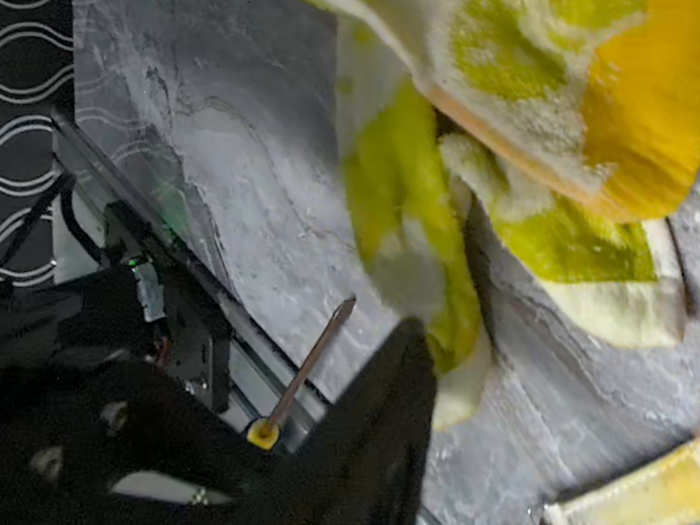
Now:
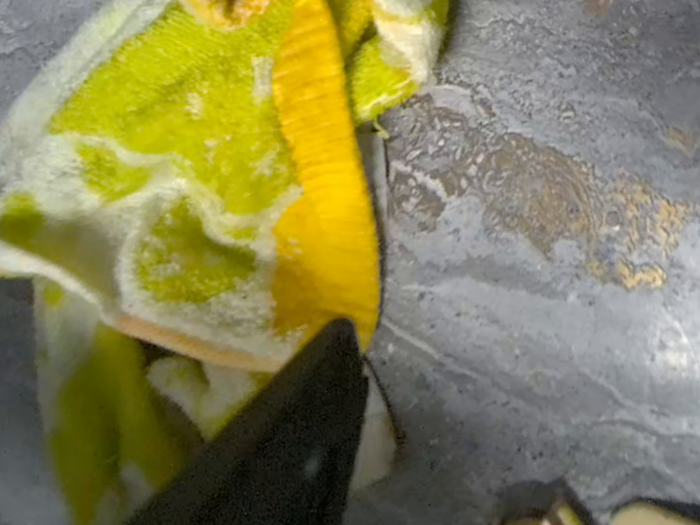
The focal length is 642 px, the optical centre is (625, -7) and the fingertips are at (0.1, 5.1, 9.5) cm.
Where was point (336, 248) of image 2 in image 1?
[661, 91]
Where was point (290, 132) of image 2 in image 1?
out of view
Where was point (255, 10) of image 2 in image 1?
out of view
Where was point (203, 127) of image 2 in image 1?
out of view
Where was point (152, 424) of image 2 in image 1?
[439, 193]
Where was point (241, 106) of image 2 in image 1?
out of view
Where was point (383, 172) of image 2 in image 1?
out of view
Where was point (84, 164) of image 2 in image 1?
out of view
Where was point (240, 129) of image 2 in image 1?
out of view
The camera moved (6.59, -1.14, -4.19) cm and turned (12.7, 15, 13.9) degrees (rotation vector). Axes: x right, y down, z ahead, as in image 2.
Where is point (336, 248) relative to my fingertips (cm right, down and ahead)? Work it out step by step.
Same point in image 1: (661, 91)
Lens distortion: small
Corrected for the turn = (661, 91) rotated by (-12.7, -15, -13.9) degrees = (532, 255)
Parallax in x = 532 - 336 = 196 px
Pixels from centre = 532 - 625 = -93 px
Depth = (focal length * move right - pixels from centre * move ahead) / parallax = (642 * 6.59 - (-93) * (-4.19)) / 196 = (4230.78 - 389.67) / 196 = 3841.11 / 196 = 19.6 cm
Right of the camera ≈ -8.8 cm
Down from the camera ≈ 7.3 cm
From the fingertips = (right, down, depth) - fingertips = (-8.8, 7.3, 19.6) - (0.1, 5.1, 9.5) = (-8.9, 2.2, 10.1) cm
Between the fingers? no
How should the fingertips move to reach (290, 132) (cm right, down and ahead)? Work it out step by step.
Same point in image 1: out of view, so can't triangulate
Depth ≈ 18.0 cm
Right of the camera ≈ -9.4 cm
Down from the camera ≈ 3.6 cm
From the fingertips = (right, down, depth) - fingertips = (-9.4, 3.6, 18.0) - (0.1, 5.1, 9.5) = (-9.5, -1.5, 8.5) cm
Between the fingers? no
